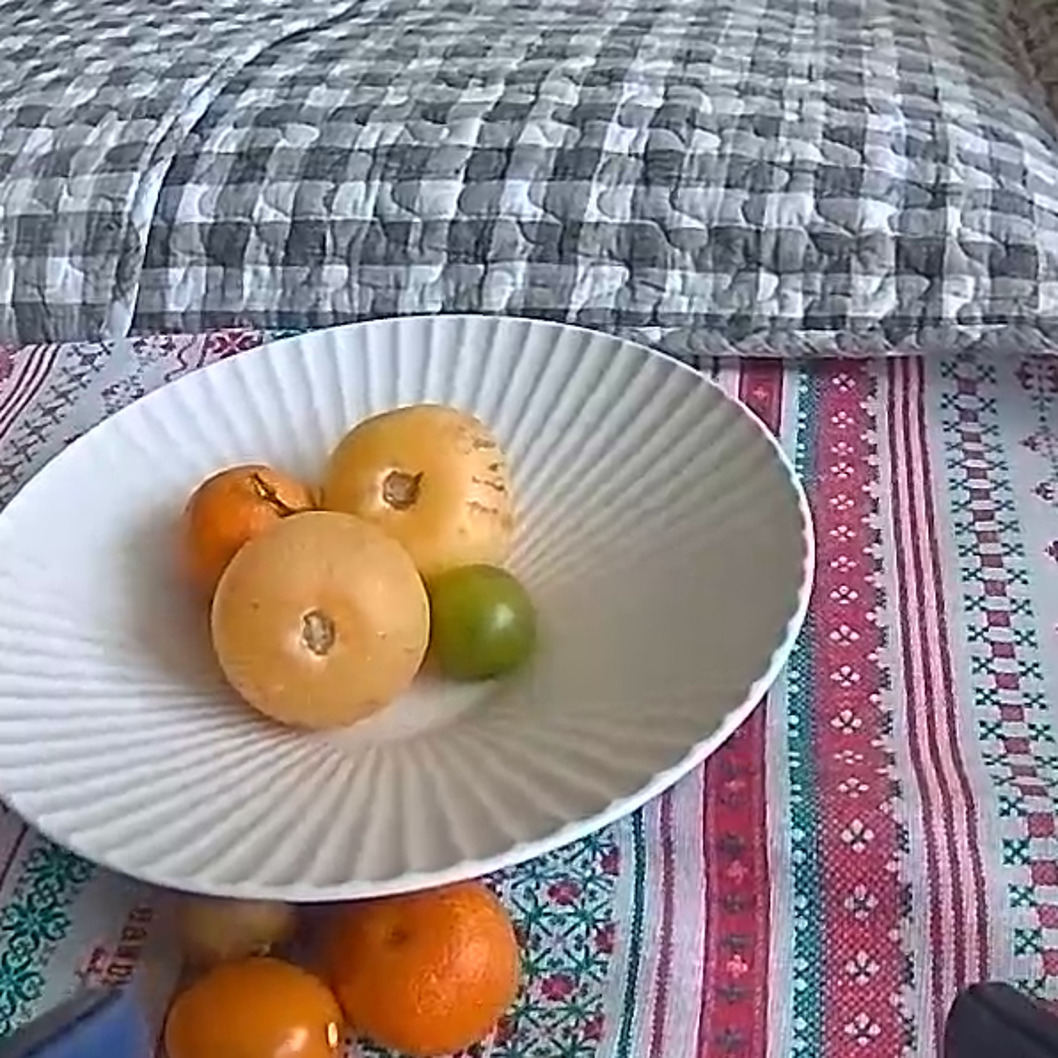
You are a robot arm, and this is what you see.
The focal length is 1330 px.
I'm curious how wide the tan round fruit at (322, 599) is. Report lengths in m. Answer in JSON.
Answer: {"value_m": 0.051}
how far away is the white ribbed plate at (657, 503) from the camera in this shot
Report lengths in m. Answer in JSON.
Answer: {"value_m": 0.342}
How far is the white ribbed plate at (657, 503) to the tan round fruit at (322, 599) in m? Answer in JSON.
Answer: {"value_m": 0.095}
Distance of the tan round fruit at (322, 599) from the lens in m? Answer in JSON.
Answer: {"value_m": 0.299}
